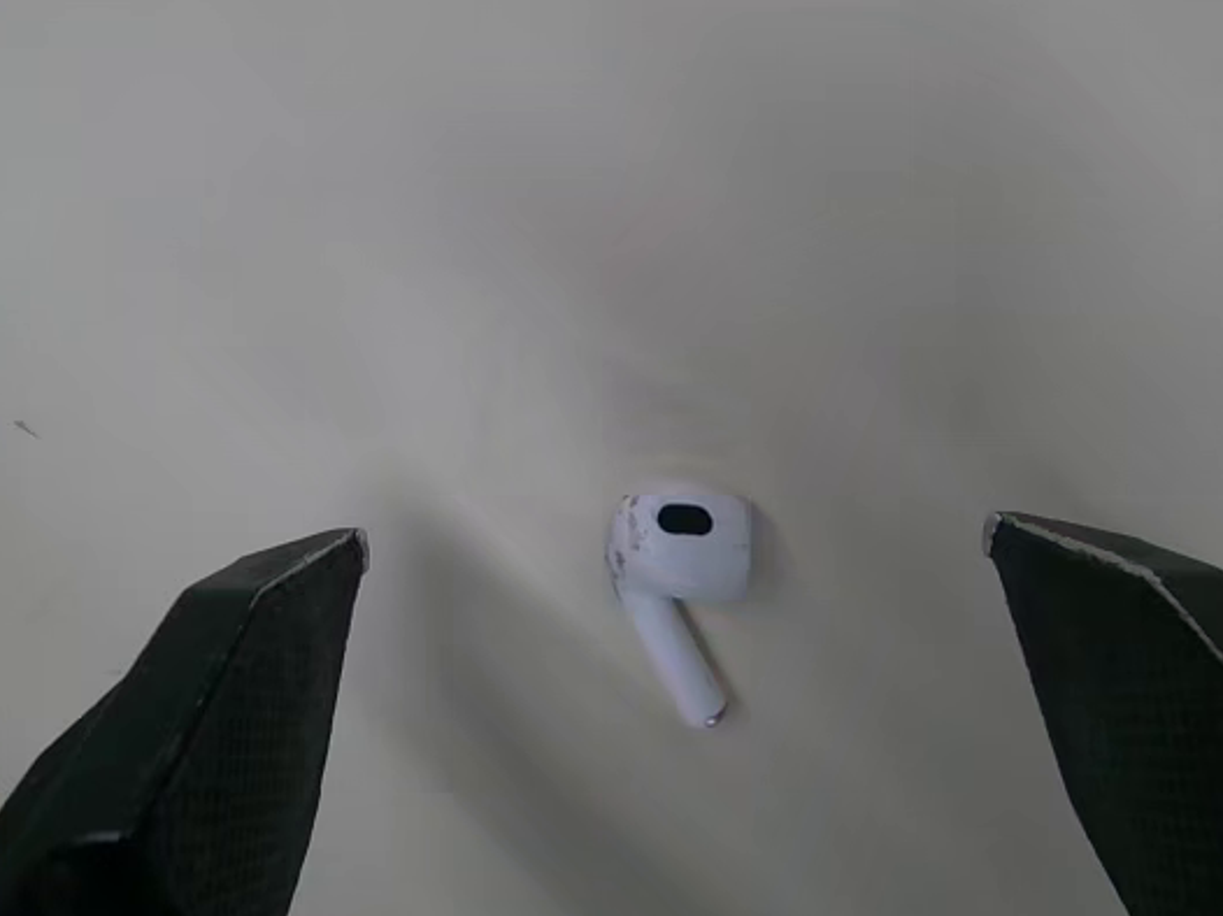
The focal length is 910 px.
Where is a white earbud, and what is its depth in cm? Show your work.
Position in the image: (682, 538)
Edge pixels: (659, 675), (692, 487)
Size in pixels = √((692 − 659)² + (675 − 487)²) = 191 px
Physical size ≈ 2.5 cm
Depth = focal length × physical size / size in pixels = 910 × 2.5 / 191 = 11.9 cm
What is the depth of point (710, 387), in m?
0.119
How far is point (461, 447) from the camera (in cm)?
12.2
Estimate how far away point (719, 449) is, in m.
0.119
